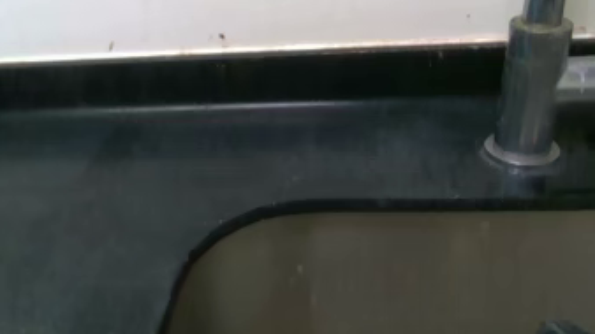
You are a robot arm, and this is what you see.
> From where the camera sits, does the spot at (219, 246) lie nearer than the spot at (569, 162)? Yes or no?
yes
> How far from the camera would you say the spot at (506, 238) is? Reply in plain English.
Roughly 37.4 cm.
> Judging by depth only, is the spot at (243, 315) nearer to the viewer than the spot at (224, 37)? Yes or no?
yes
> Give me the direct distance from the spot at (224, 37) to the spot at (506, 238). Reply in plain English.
I'd say 27.3 cm.
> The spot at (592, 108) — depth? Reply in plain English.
Its depth is about 39.8 cm.
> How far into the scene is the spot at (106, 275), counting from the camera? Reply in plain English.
It's roughly 33.3 cm from the lens.
